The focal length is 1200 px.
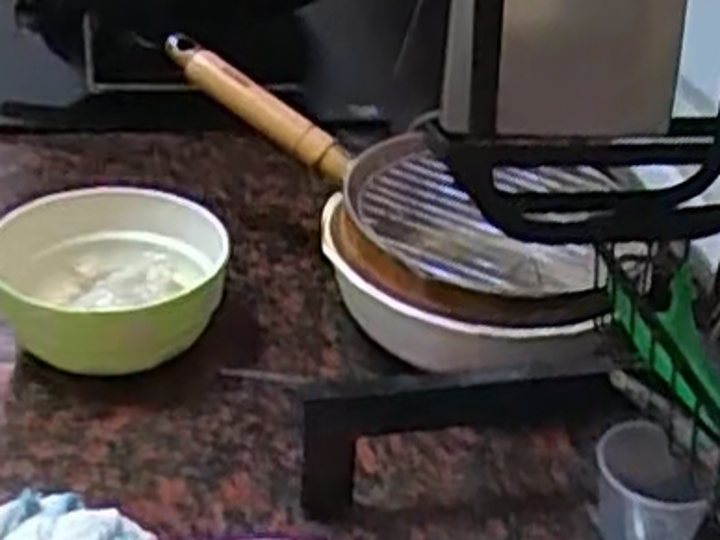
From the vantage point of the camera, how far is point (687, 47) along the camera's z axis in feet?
1.95

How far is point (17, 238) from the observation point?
86.4cm

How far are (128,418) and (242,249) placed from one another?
0.756 feet

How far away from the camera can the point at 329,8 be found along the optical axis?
139.4 centimetres

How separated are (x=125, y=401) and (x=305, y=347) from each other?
0.15 meters

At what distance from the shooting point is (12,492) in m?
0.70

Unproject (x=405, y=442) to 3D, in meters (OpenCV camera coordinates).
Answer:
(0.029, 0.109, 0.756)

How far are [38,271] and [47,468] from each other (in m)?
0.20

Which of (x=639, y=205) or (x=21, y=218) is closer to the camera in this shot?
(x=639, y=205)

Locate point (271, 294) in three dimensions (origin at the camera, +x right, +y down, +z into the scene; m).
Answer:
(-0.069, 0.019, 0.952)

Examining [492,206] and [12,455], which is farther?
[12,455]

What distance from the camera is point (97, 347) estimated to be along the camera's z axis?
2.534 ft

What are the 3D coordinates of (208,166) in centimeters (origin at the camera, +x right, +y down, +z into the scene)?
(-13.1, -9.0, 105.0)

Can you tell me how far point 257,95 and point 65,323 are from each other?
23.7 cm

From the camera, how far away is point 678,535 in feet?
2.26

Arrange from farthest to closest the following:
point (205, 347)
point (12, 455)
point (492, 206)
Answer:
point (205, 347) > point (12, 455) > point (492, 206)

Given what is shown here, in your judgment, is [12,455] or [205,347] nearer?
[12,455]

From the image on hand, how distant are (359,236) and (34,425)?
0.780 ft

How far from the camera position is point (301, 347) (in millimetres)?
888

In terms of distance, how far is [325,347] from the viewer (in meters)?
0.89

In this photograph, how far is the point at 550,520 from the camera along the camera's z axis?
711 millimetres

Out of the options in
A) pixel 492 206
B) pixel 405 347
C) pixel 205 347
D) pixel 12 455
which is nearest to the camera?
pixel 492 206

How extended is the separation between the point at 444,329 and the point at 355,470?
109mm
